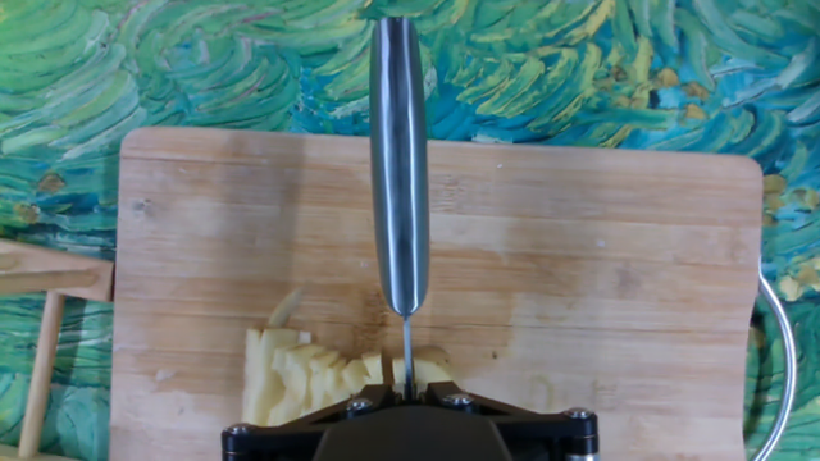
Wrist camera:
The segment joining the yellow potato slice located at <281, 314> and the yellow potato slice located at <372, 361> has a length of 57 mm.
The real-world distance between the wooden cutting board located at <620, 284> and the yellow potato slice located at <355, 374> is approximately 150 mm.
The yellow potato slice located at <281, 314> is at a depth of 306 mm.
